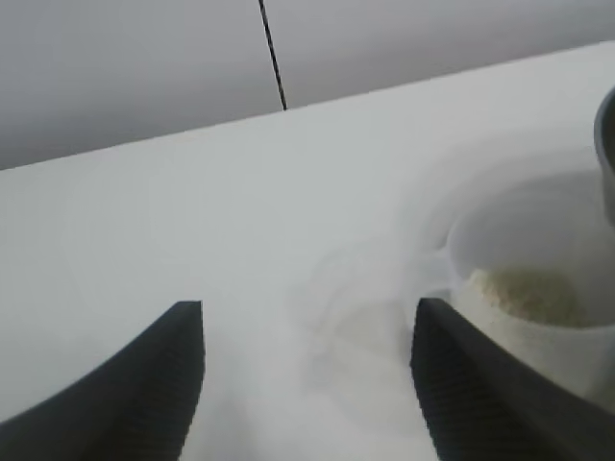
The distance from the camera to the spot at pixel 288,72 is 507 mm.
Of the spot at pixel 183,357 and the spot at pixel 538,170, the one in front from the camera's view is the spot at pixel 183,357.
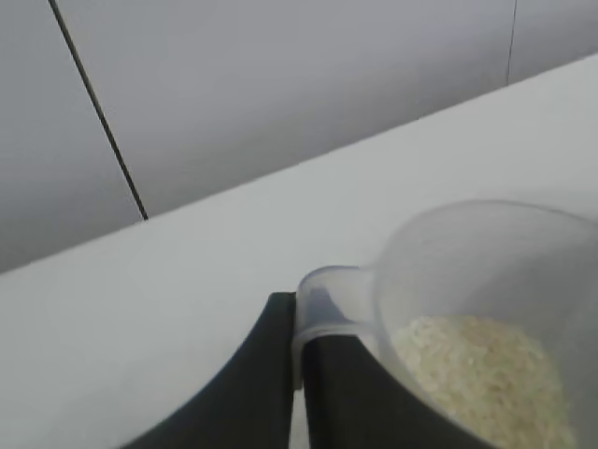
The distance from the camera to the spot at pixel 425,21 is 443 mm.
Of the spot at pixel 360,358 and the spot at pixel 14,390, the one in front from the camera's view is the spot at pixel 360,358.
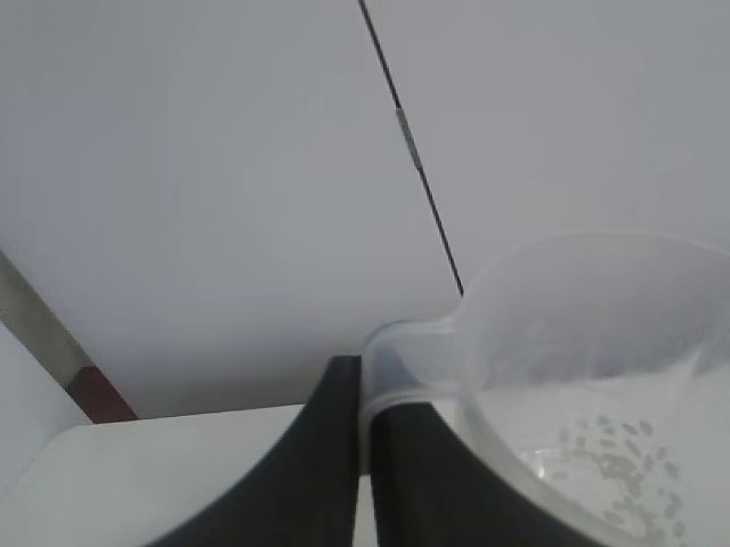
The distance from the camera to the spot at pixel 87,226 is 505 mm.
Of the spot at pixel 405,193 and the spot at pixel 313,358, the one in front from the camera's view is the spot at pixel 405,193.
